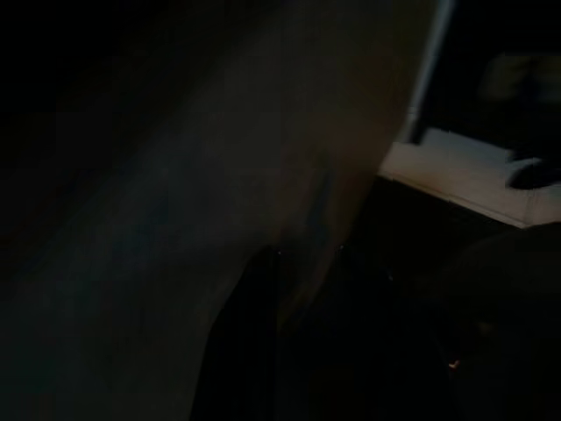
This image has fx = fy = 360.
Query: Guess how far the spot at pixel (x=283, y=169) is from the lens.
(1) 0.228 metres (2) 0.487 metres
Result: (1)
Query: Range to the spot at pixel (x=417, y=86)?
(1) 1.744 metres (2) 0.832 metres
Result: (2)
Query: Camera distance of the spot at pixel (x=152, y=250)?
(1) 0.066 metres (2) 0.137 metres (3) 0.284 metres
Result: (2)
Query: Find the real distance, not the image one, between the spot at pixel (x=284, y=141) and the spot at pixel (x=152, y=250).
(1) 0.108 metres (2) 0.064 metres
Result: (1)
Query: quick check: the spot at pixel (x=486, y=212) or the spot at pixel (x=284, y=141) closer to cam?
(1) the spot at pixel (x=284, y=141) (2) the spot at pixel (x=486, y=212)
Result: (1)
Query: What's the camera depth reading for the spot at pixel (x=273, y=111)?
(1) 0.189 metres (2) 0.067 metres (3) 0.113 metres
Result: (1)
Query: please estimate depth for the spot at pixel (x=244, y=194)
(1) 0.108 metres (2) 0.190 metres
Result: (2)
